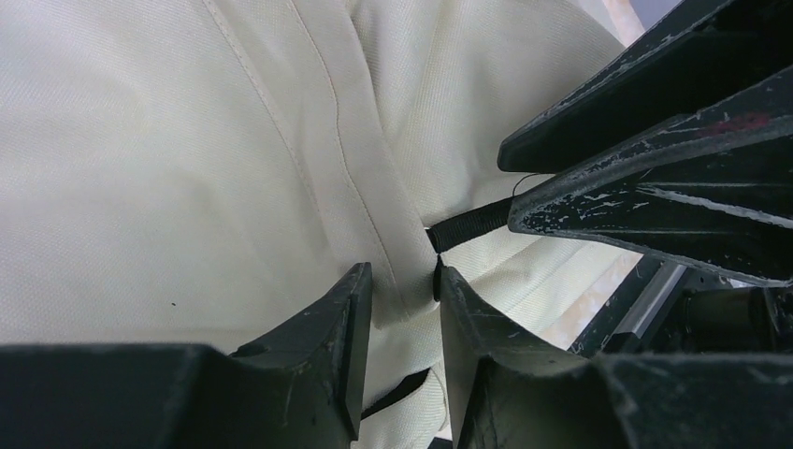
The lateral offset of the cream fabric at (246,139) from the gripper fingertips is 7.0 cm left.
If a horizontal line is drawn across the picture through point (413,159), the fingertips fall below it.
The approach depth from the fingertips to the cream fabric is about 6.3 cm.
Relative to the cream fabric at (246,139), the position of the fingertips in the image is lower.
